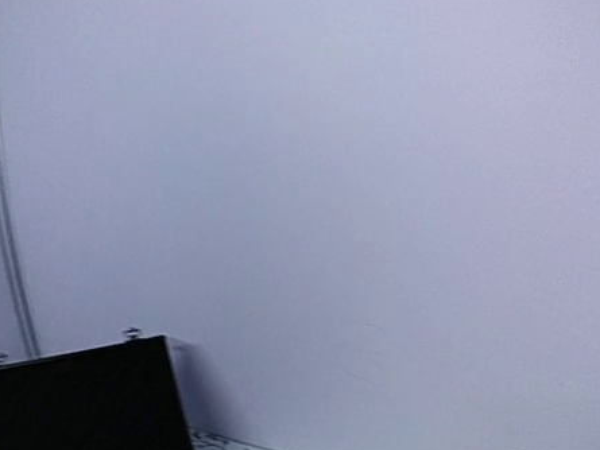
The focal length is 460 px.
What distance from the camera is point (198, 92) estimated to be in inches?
23.08

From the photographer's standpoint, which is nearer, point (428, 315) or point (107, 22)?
point (428, 315)

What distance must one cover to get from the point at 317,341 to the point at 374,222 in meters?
0.17

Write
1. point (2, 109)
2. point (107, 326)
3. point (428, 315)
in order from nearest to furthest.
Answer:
point (428, 315) → point (107, 326) → point (2, 109)

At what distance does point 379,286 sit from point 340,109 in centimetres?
20.3

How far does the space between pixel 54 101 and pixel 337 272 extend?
1.992ft

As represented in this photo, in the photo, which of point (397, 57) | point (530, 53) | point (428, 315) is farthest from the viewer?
point (428, 315)

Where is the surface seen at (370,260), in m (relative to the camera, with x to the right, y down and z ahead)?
(0.079, 0.040, 0.513)

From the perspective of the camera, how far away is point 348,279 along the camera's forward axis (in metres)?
0.53

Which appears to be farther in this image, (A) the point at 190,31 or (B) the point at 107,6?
(B) the point at 107,6

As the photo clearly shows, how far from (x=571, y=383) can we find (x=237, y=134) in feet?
1.61

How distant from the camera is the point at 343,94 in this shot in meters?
0.49

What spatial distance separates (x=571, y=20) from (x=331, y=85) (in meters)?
0.27

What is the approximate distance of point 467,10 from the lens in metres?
0.41

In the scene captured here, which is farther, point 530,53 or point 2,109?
point 2,109

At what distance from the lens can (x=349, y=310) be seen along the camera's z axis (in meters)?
0.53

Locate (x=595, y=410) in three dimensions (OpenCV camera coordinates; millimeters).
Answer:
(329, 198, 406)

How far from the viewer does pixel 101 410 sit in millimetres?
545

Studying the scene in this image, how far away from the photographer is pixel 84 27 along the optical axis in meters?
0.68

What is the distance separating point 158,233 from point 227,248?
12.9 cm

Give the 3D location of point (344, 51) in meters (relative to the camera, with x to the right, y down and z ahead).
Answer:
(0.050, -0.193, 0.486)

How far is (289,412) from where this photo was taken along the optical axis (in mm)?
604

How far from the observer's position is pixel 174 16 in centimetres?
58.6
